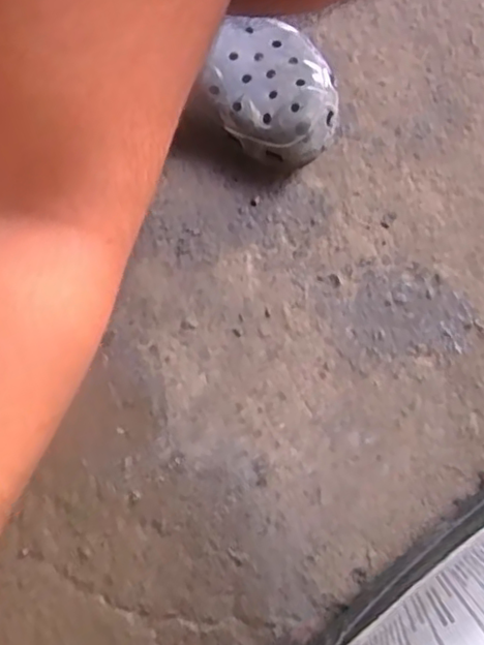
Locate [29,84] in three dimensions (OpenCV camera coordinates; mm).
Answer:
(-61, -69, 188)

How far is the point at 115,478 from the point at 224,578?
4.35 inches

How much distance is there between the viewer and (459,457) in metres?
0.503

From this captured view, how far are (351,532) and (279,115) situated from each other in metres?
0.324

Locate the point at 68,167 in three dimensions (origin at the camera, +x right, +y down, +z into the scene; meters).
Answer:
(-0.055, -0.050, 0.210)

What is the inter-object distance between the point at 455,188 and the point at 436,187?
0.016 meters

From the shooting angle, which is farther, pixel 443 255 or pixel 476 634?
pixel 443 255

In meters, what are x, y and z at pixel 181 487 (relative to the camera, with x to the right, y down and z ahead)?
(-0.044, 0.123, 0.528)

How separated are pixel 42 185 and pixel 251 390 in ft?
1.111

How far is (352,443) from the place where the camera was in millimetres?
514

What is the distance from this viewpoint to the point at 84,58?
18.3cm

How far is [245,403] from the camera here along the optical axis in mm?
529

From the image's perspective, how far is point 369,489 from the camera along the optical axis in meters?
0.510

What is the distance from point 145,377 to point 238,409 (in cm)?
7.9

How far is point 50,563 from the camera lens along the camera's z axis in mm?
531

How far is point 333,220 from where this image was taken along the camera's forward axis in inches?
21.17

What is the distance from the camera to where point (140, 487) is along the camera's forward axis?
531 millimetres

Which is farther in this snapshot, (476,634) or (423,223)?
(423,223)

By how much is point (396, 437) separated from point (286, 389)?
9.3 cm

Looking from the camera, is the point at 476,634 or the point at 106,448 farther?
the point at 106,448

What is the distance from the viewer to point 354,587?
0.503m
